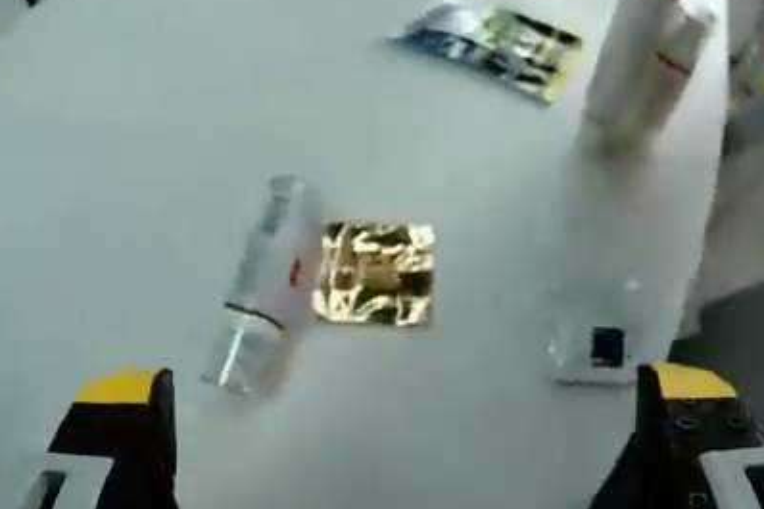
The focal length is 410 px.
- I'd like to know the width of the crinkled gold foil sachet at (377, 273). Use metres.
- I'd say 0.063 m.
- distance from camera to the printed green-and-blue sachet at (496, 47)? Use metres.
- It's roughly 0.337 m from the lens.
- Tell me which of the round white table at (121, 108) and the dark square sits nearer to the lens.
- Pretty sure it's the dark square.
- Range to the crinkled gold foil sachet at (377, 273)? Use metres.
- Maybe 0.221 m.
